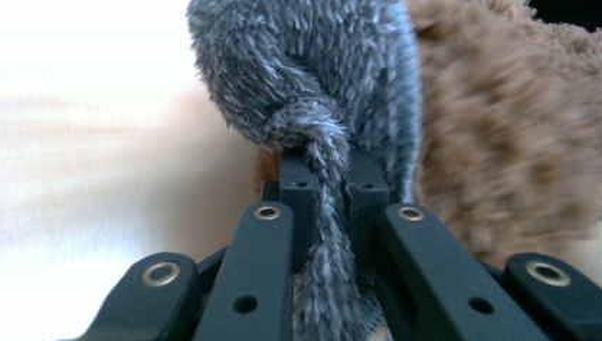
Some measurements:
Question: Distance of the surface at column 313, row 140 from camera < 21 centimetres?
Answer: yes

Question: Can you estimate how far the surface at column 30, row 82 is from the surface at column 382, row 262 (centimeters)? Answer in a sentence.
Answer: Measured in 3D, the distance from the surface at column 382, row 262 to the surface at column 30, row 82 is 20.1 centimetres.

Question: Say the depth of the surface at column 95, row 210. (Unit: centimeters) Answer in a sentence.
Answer: Relative to the camera, the surface at column 95, row 210 sits at a depth of 14.6 centimetres.

Question: Taking depth into account, what's the distance between the surface at column 380, row 294 and the surface at column 313, row 140 (centimeters)? Answer in a sentence.
Answer: Going straight from the surface at column 380, row 294 to the surface at column 313, row 140 covers 4.7 centimetres.

Question: Looking at this photo, is the surface at column 403, row 25 farther from the camera than the surface at column 123, row 228?
Answer: no

Question: Compute the depth of the surface at column 30, row 82 in camera coordinates. (Unit: centimeters) Answer in a sentence.
Answer: In camera coordinates, the surface at column 30, row 82 has a depth of 16.8 centimetres.

Question: How far do you reckon the surface at column 403, row 25 is from the surface at column 95, row 210 (centimeters)? Answer in a sentence.
Answer: The 3D distance between the surface at column 403, row 25 and the surface at column 95, row 210 comes to 15.2 centimetres.

